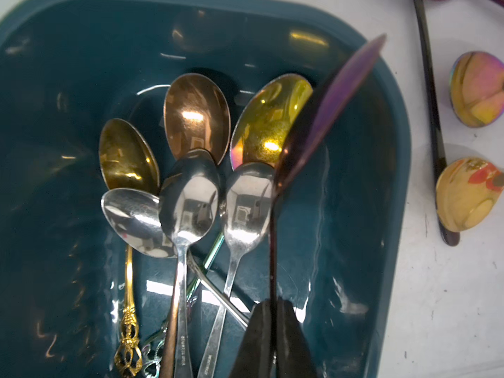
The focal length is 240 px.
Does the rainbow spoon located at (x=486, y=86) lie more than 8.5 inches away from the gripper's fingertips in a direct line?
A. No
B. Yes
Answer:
A.
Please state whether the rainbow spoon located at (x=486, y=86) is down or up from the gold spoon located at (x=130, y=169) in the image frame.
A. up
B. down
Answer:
A.
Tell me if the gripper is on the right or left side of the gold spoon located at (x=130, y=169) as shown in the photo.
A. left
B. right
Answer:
B.
